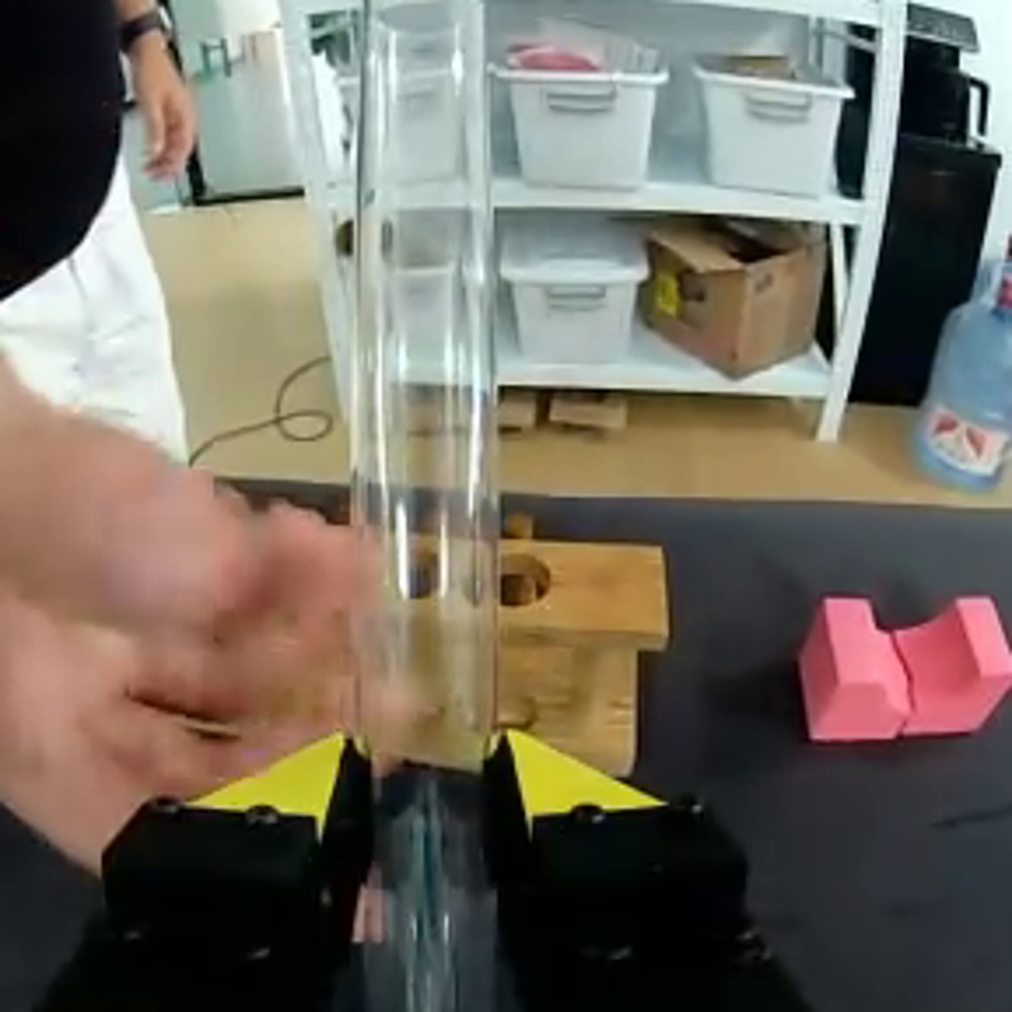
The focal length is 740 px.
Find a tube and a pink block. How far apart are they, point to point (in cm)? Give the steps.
Tube: pixel (428, 495), depth ≈ 10.6 cm
Pink block: pixel (849, 663), depth ≈ 23.3 cm
Difference across the image ≈ 16.1 cm
Depth difference = 23.3 − 10.6 = 12.7 cm
Straight-line distance = √(difference across the image² + depth difference²) = √(16.1² + 12.7²) = 20.5 cm
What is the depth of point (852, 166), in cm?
133.6
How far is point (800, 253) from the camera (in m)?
1.397
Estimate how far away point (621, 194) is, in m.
1.312
